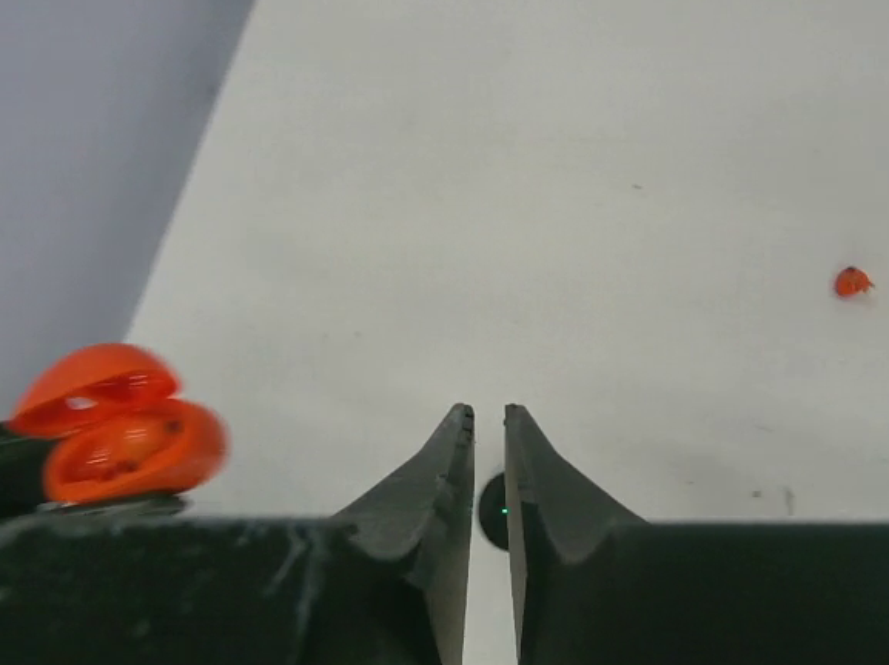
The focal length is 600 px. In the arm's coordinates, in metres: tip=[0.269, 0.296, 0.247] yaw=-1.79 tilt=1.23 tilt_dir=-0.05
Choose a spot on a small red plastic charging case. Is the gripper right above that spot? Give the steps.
Small red plastic charging case: at (131, 439)
Where the gripper would land: (664, 487)
Gap right in the image ≈ -0.097 m
Gap up in the image ≈ -0.003 m
Image right, in the arm's axes = (cos(yaw), sin(yaw)) = (cos(-1.79), sin(-1.79)) = (-0.217, -0.976)
Image up, in the arm's axes = (-sin(yaw), cos(yaw)) = (0.976, -0.217)
Move = gap right * image right + gap up * image up = -0.097 * (-0.217, -0.976) + (-0.003) * (0.976, -0.217) = (0.018, 0.095) m
Goal = tip + move = (0.269, 0.296) + (0.018, 0.095) = (0.287, 0.391) m
Distance to move = sqrt(0.018^2 + 0.095^2) = 0.097 m
Lined up (within 0.02 m)? 0.097 >= 0.02, so no
